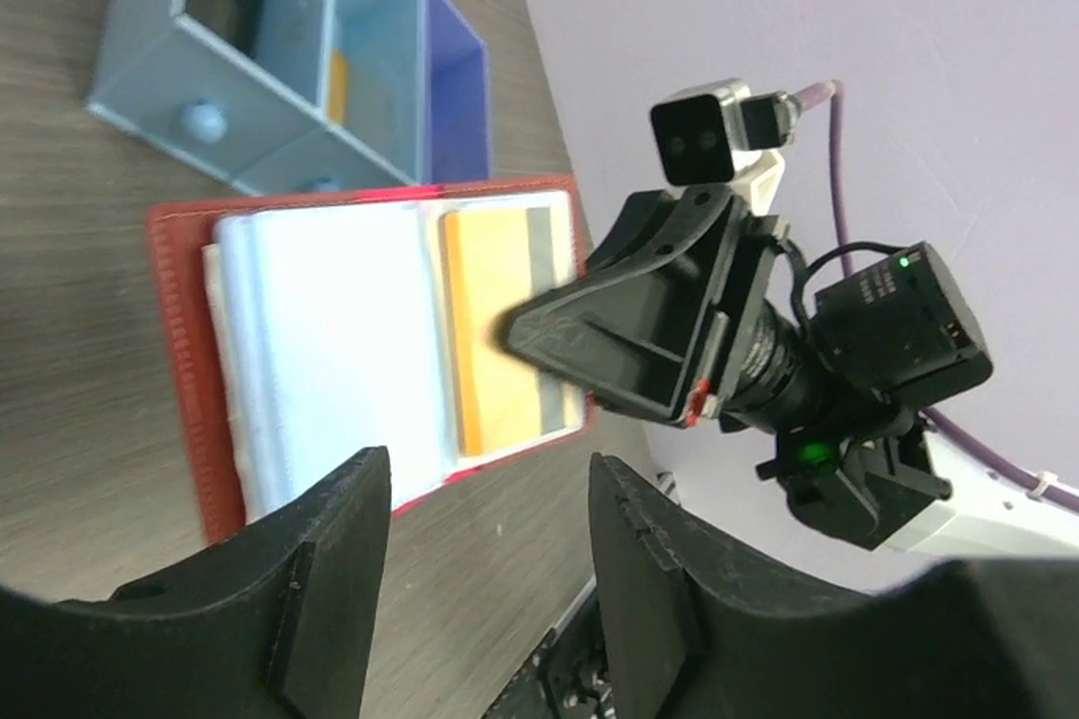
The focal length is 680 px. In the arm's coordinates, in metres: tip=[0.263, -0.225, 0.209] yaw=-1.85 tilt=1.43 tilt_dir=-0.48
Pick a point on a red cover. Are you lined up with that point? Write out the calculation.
Red cover: at (181, 221)
Going straight down, the gripper lands at: (45, 560)
Offset right in the image ≈ -0.047 m (measured parallel to the ground, though from here the point appears right of the landing spot)
Offset up in the image ≈ 0.065 m
Image right, in the arm's axes = (cos(yaw), sin(yaw)) = (cos(-1.85), sin(-1.85)) = (-0.276, -0.961)
Image up, in the arm's axes = (-sin(yaw), cos(yaw)) = (0.961, -0.276)
Move = offset right × image right + offset up × image up = -0.047 × (-0.276, -0.961) + 0.065 × (0.961, -0.276) = (0.075, 0.027) m
Goal = tip + move = (0.263, -0.225) + (0.075, 0.027) = (0.338, -0.198) m
Distance to move = √(0.075² + 0.027²) = 0.080 m
Lined up (within 0.02 m)? 0.080 ≥ 0.02, so no
